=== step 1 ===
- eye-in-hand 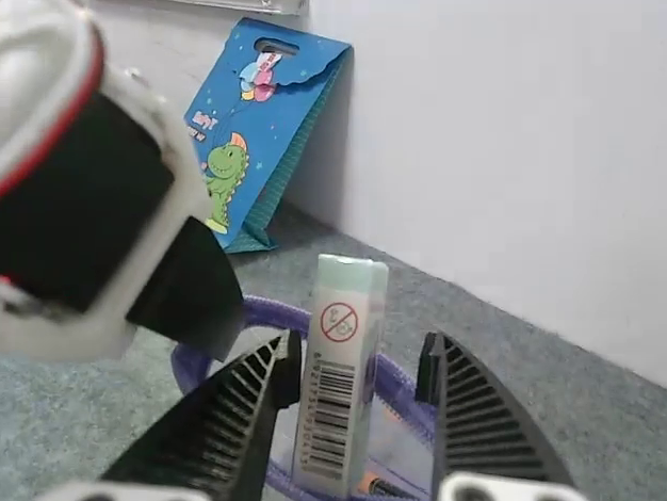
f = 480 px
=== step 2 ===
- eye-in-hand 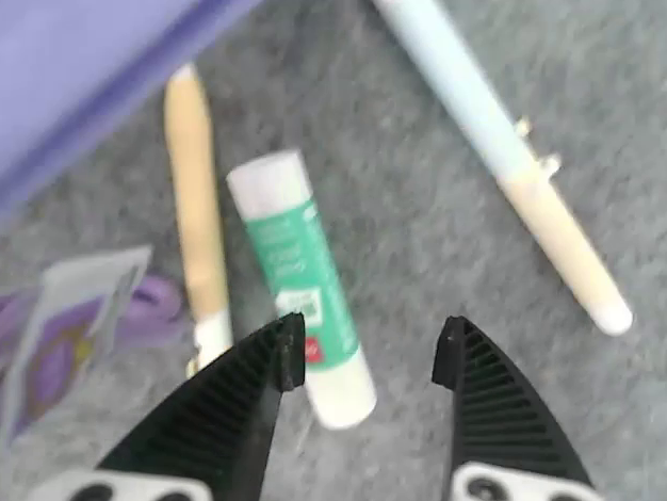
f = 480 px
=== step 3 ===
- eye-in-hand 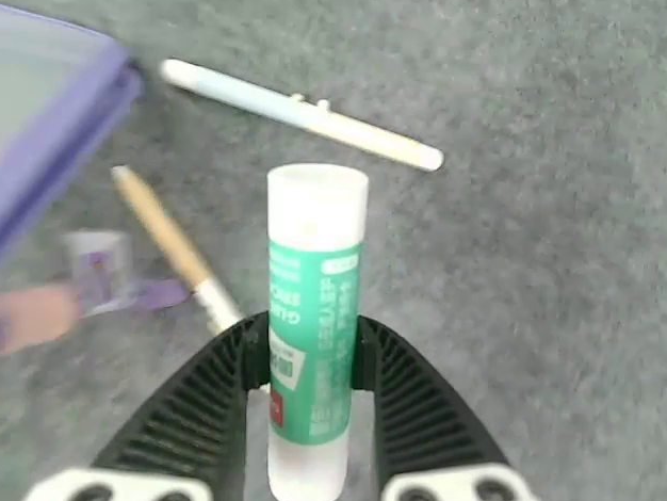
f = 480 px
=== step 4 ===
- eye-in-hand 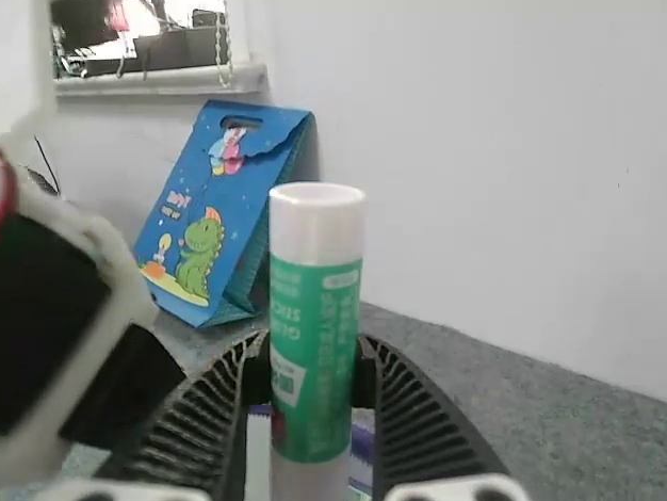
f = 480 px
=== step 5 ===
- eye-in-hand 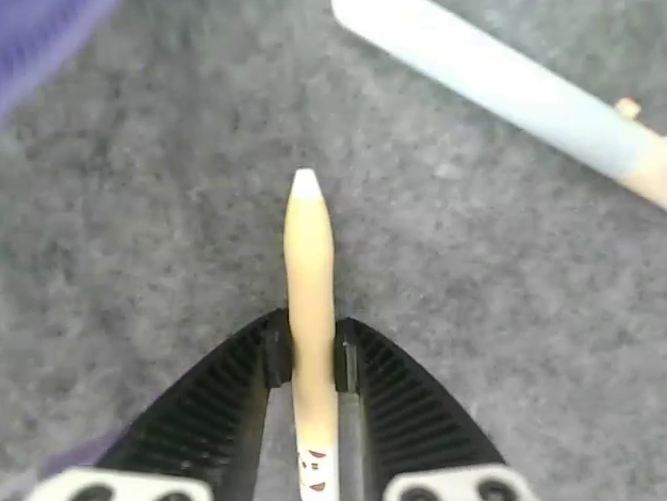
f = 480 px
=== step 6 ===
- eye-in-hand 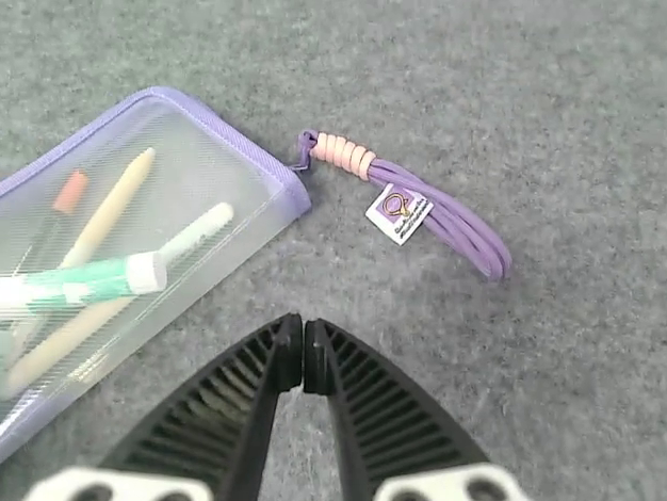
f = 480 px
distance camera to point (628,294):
0.260m
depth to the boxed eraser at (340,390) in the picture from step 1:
0.124m
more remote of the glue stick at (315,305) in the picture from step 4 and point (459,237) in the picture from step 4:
Point (459,237) in the picture from step 4
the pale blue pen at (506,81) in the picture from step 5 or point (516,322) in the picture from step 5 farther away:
Point (516,322) in the picture from step 5
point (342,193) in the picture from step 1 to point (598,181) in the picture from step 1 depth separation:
0.209m
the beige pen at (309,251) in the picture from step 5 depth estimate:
0.107m
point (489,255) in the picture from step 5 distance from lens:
0.118m
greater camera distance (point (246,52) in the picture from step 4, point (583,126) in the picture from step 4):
Point (246,52) in the picture from step 4
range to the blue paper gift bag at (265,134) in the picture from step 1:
0.538m
